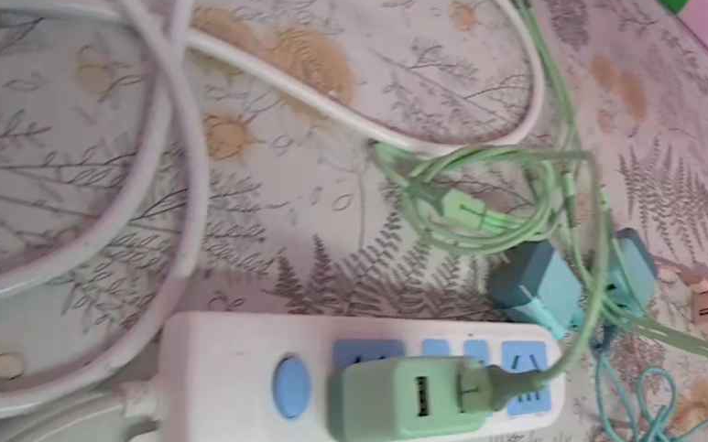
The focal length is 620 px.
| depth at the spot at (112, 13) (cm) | 26.6 |
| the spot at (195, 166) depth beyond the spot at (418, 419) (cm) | 5.8 |
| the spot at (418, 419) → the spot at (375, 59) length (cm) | 18.6 |
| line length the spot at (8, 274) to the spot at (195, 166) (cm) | 6.7 |
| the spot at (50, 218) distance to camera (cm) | 23.9 |
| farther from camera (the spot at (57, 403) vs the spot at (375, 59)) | spot at (375, 59) |
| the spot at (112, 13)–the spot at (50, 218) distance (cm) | 7.6 |
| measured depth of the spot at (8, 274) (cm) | 22.6 |
